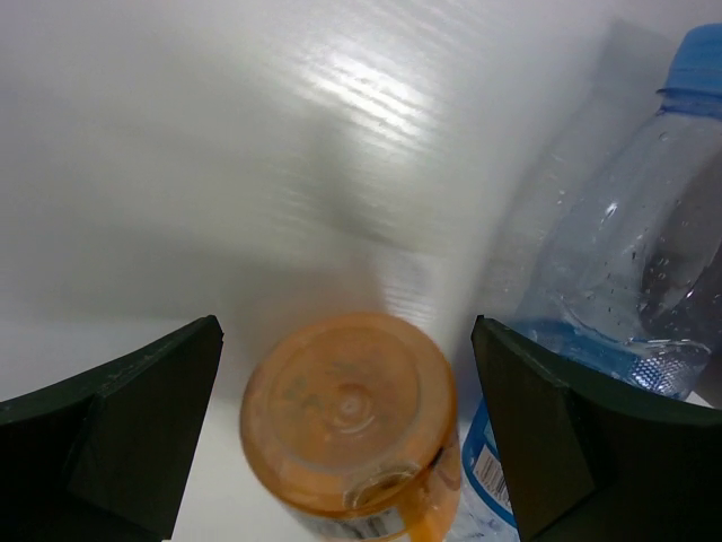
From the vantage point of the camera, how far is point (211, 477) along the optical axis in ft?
0.615

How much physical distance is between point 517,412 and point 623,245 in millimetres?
73

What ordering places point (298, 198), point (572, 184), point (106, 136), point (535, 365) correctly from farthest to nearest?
point (572, 184), point (298, 198), point (106, 136), point (535, 365)

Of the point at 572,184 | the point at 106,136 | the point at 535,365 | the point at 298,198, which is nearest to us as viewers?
the point at 535,365

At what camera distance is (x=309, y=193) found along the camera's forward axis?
0.144 metres

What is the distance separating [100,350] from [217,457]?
67 millimetres

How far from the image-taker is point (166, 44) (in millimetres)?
117

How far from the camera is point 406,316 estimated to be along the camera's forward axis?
17.6 centimetres

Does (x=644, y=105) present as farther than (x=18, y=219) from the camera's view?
Yes

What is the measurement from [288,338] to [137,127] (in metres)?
0.081

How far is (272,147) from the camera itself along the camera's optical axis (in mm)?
135

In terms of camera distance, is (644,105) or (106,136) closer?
(106,136)

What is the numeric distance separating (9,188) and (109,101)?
0.038 m

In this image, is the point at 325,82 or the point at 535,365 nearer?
the point at 535,365

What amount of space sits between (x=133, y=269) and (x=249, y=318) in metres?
0.041

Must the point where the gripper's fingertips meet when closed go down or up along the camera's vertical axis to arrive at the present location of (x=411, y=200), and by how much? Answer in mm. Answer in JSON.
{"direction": "up", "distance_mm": 43}

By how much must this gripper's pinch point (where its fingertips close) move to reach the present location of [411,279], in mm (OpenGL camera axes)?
(24, 15, -20)

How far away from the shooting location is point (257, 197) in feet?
0.462

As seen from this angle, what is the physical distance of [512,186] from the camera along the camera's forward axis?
0.535ft

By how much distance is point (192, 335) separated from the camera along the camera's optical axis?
0.416 ft

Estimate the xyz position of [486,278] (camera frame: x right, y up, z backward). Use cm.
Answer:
(4.9, -0.3, -17.8)

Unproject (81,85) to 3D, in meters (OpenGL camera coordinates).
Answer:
(-0.075, 0.049, -0.116)

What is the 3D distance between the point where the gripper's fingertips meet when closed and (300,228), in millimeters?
36

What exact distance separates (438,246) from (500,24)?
0.075 meters

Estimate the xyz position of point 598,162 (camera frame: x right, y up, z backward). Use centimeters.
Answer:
(8.9, 4.2, -16.7)

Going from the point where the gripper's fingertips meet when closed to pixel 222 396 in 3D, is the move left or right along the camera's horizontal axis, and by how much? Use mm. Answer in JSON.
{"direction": "left", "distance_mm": 48}

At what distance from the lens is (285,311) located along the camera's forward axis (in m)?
0.161
